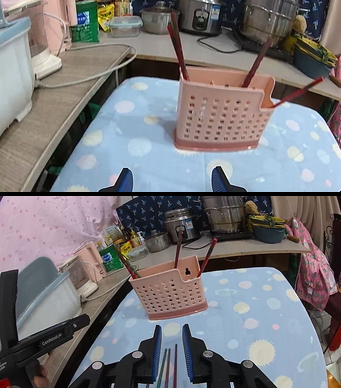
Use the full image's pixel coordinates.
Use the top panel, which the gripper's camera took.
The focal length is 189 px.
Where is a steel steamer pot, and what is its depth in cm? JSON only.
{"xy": [270, 10], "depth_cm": 62.5}
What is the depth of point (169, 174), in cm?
32.0
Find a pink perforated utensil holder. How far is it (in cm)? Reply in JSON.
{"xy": [219, 113], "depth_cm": 30.8}
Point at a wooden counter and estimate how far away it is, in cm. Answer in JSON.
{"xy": [17, 143], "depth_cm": 25.2}
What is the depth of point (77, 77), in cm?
42.6
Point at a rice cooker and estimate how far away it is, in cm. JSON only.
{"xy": [201, 11], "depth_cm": 76.0}
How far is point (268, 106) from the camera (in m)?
0.342
